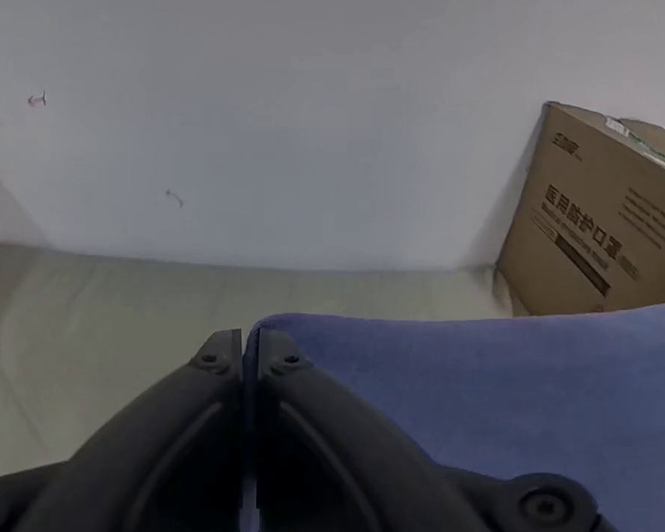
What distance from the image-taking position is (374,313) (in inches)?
39.52

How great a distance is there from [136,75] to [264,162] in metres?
0.352

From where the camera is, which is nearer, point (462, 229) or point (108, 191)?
point (108, 191)

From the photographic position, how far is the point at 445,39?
83.4cm

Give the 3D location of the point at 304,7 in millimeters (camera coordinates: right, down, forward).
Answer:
(-43, -518, 740)

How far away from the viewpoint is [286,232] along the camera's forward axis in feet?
3.465

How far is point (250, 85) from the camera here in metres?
0.821

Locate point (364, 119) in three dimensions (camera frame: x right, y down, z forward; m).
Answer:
(0.078, -0.326, 0.915)

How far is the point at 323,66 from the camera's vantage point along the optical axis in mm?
825

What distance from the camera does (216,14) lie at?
71.6 cm

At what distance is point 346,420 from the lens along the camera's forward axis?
0.267 feet

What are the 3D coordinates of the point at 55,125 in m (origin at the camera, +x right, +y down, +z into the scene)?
(-0.634, -0.298, 0.785)

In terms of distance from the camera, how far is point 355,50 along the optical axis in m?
0.816

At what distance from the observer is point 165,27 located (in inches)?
28.00

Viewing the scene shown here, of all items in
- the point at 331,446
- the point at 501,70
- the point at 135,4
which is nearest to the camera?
the point at 331,446

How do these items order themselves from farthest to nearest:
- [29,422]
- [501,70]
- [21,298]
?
1. [501,70]
2. [21,298]
3. [29,422]

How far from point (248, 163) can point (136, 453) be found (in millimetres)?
919

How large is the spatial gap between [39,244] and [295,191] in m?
0.705

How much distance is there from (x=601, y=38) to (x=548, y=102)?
244mm

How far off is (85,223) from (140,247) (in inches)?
6.21

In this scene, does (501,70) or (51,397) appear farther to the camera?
(501,70)

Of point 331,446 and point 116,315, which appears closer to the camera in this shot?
point 331,446

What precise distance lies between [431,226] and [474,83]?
389 mm
